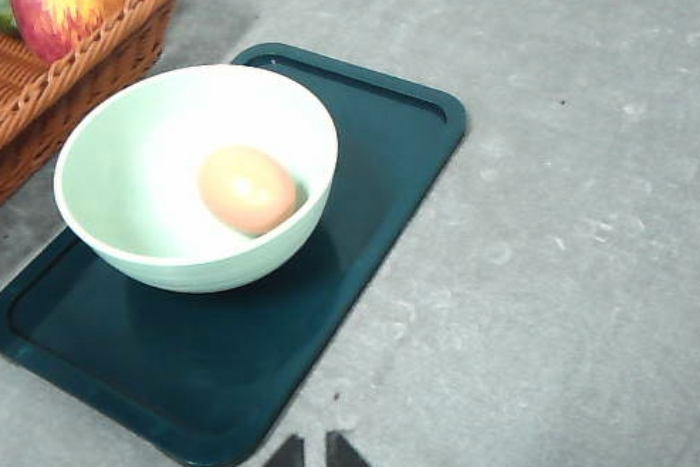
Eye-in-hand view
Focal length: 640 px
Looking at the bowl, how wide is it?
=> 13.0 centimeters
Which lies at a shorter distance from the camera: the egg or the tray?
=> The egg
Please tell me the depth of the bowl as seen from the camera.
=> 35.0 centimeters
